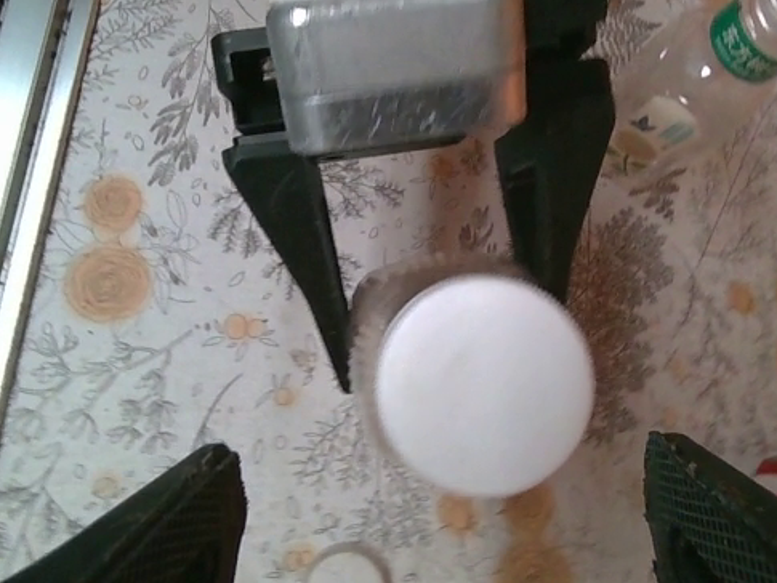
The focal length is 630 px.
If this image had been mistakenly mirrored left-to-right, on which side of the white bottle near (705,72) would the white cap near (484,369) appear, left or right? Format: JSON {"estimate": "right"}
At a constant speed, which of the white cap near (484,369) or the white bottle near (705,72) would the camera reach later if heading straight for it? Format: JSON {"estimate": "the white bottle"}
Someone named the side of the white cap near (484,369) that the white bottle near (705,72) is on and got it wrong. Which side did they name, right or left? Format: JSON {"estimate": "left"}
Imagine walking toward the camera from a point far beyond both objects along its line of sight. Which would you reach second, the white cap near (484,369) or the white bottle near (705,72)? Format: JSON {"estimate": "the white cap"}
